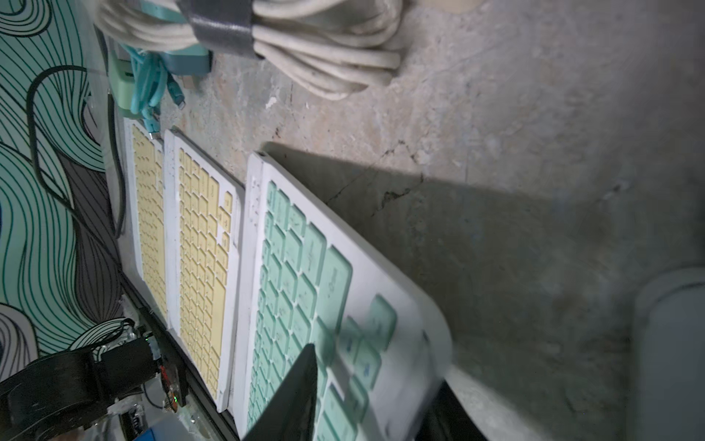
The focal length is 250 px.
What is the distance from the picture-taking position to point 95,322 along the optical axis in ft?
1.82

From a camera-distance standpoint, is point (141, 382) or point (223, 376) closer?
point (223, 376)

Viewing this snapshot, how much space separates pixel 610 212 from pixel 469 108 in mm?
47

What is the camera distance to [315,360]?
95 millimetres

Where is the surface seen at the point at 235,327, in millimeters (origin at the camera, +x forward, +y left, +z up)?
(208, 103, -86)

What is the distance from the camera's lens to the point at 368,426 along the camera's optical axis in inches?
3.17

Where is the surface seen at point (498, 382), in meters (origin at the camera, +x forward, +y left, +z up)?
(0.089, -0.051, -0.055)

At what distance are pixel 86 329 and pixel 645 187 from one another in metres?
0.86

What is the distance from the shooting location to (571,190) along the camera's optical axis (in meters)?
0.07

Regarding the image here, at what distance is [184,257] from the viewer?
0.853 feet

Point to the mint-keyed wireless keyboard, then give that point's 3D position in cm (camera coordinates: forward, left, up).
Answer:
(297, 267), at (11.6, 2.8, -2.2)

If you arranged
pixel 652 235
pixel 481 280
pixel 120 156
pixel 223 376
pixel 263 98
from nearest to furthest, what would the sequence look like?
1. pixel 652 235
2. pixel 481 280
3. pixel 263 98
4. pixel 223 376
5. pixel 120 156

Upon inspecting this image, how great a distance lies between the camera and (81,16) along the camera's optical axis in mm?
418

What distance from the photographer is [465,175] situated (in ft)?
0.28

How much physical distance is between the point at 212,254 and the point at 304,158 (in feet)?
0.46

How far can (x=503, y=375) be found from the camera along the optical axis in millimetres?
88

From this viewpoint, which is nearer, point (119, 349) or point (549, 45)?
point (549, 45)

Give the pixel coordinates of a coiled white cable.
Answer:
(305,45)

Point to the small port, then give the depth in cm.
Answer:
(262, 154), 14.9 cm

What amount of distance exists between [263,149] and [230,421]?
0.28 m
